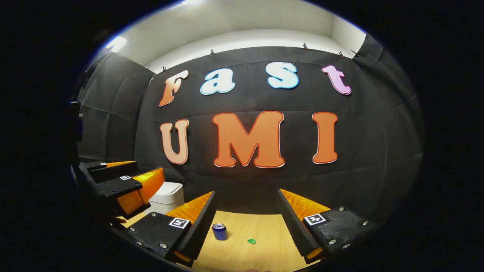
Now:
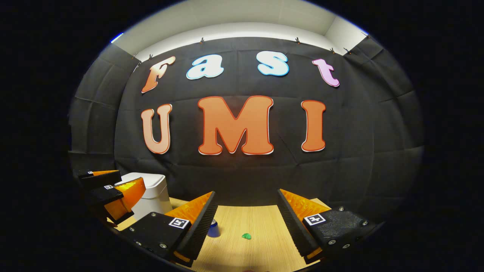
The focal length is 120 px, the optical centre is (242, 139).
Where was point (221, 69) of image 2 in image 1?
[233, 84]
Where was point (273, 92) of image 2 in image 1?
[284, 106]
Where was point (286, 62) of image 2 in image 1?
[295, 72]
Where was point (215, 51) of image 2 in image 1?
[225, 64]
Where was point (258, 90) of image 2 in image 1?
[269, 104]
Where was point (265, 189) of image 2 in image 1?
[276, 200]
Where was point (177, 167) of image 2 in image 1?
[194, 177]
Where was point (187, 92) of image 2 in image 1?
[202, 107]
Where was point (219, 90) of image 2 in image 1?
[231, 106]
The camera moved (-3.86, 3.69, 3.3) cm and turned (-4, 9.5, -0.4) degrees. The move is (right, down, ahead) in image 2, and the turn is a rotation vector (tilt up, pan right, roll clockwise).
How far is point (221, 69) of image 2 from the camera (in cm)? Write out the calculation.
Same point in image 1: (233, 84)
Lens distortion: too large to triangulate
Depth by eye ≈ 57.9 cm
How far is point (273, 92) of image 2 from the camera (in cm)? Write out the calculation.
Same point in image 1: (284, 106)
Lens distortion: too large to triangulate
Depth by eye ≈ 57.4 cm
